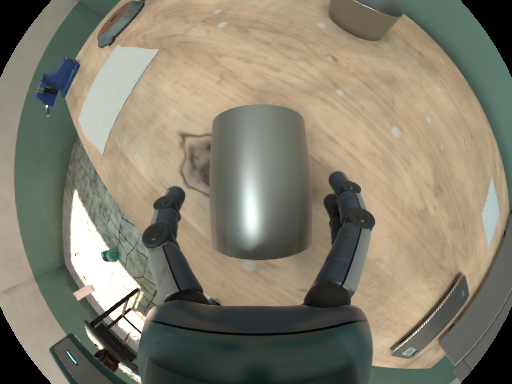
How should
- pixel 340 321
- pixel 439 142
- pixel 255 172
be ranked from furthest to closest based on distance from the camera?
pixel 439 142
pixel 255 172
pixel 340 321

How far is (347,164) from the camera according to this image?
0.152 m

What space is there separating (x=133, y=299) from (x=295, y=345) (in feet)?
7.977

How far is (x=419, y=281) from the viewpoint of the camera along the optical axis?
14.4 centimetres

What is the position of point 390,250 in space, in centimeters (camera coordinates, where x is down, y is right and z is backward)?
(7.1, 16.3, -15.1)

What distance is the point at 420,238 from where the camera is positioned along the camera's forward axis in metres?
0.142

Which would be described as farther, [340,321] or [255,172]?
[255,172]

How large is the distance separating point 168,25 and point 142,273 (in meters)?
1.878

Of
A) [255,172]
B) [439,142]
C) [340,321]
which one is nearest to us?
[340,321]

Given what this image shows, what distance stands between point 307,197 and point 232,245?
5.5cm

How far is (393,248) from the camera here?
15.0cm

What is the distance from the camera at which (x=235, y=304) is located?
185 millimetres

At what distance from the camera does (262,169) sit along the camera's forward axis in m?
0.090

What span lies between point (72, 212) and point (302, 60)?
3.277m

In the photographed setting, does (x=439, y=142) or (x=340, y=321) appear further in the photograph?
(x=439, y=142)

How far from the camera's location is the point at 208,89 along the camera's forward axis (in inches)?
6.50

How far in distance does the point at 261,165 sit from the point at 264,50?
0.543 ft

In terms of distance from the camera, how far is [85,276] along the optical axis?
5.400 ft

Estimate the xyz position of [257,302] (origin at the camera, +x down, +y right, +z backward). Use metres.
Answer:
(0.138, 0.002, -0.180)

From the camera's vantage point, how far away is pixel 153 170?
184mm

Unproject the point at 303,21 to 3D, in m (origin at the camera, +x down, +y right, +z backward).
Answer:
(-0.230, 0.064, -0.138)

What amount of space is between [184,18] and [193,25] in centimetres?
4.3

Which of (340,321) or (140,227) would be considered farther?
(140,227)
